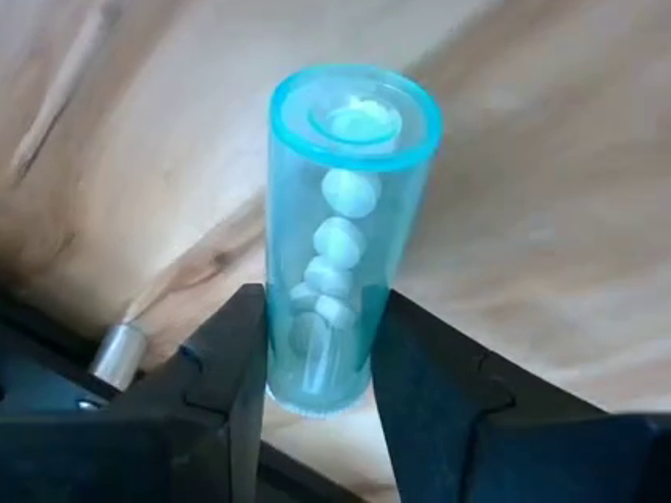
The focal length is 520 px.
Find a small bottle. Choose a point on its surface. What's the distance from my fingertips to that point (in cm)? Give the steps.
Where the fingertips would meet: at (326, 311), depth ~ 11.0 cm
Small bottle: at (358, 126), depth ~ 7.1 cm
Ahead = object depth - fingertip depth = 7.1 - 11.0 = -3.9 cm
Right of the fingertips ~ 0.1 cm
Down from the fingertips ~ -3.2 cm
Straight-line distance = sqrt(ahead**2 + right**2 + down**2) = sqrt((-3.9)**2 + 0.1**2 + (-3.2)**2) = 5.0 cm
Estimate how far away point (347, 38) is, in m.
0.086
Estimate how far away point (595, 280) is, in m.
0.110
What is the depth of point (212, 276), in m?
0.140
